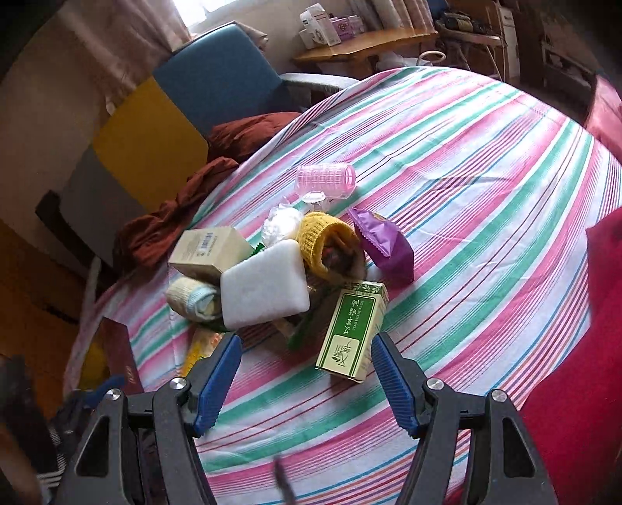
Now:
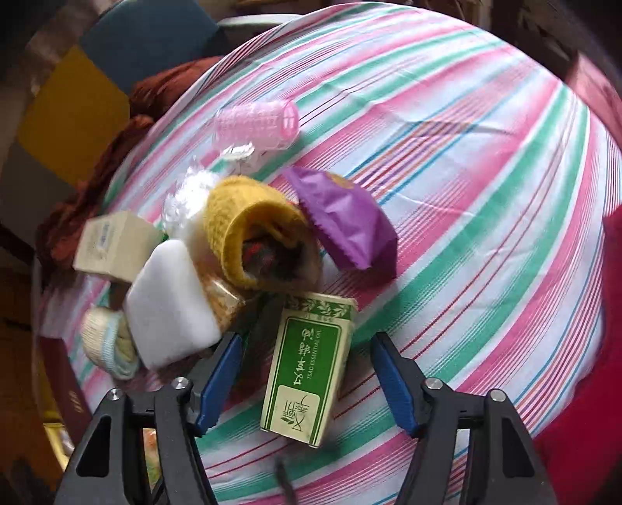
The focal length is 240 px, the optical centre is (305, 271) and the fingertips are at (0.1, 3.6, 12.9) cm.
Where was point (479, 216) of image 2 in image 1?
[474, 241]
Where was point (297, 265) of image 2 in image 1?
[351, 266]
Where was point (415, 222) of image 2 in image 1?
[429, 247]
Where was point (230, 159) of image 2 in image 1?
[308, 202]
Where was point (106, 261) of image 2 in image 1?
[208, 257]
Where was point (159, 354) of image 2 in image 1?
[249, 313]
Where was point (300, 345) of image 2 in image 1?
[350, 309]
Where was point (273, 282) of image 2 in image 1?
[336, 275]
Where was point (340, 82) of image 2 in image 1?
[384, 148]
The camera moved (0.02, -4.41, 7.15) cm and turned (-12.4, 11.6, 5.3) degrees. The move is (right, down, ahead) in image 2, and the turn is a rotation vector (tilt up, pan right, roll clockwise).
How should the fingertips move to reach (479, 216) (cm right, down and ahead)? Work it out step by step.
Same point in image 1: (474, 241)
Lens distortion: large, but it mostly cancels out here
Corrected for the turn = (474, 241) rotated by (12.4, -11.6, -5.3) degrees = (411, 180)
Disparity in x = 411 - 479 = -68 px
Pixels from centre = 411 - 305 = 106 px
Depth = (focal length * move right - pixels from centre * move ahead) / disparity = (240 * 0.02 - 106 * 7.15) / (-68) = (4.8 - 757.9) / (-68) = -753.1 / (-68) = 11.1 cm
Right of the camera: about 10.3 cm
Down from the camera: about -3.2 cm
Offset = (right, down, depth) - fingertips = (10.3, -3.2, 11.1) - (0.1, 3.6, 12.9) = (10.2, -6.8, -1.8) cm
Would closing now pinch that exact spot? no
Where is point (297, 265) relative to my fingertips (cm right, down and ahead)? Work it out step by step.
Same point in image 1: (351, 266)
Lens distortion: small
Corrected for the turn = (351, 266) rotated by (12.4, -11.6, -5.3) degrees = (299, 211)
Disparity in y = 211 - 265 = -54 px
Pixels from centre = 211 - 271 = -60 px
Depth = (focal length * move down - pixels from centre * move ahead) / disparity = (240 * (-4.41) - (-60) * 7.15) / (-54) = (-1058.4 - (-429)) / (-54) = -629.4 / (-54) = 11.7 cm
Right of the camera = (x - centre x) * depth / focal length = (297 - 305) * 11.7 / 240 = -0.4 cm
Down from the camera = (y - centre y) * depth / focal length = (265 - 271) * 11.7 / 240 = -0.3 cm
Offset = (right, down, depth) - fingertips = (-0.4, -0.3, 11.7) - (0.1, 3.6, 12.9) = (-0.5, -3.9, -1.2) cm
Would closing now pinch that exact spot? no
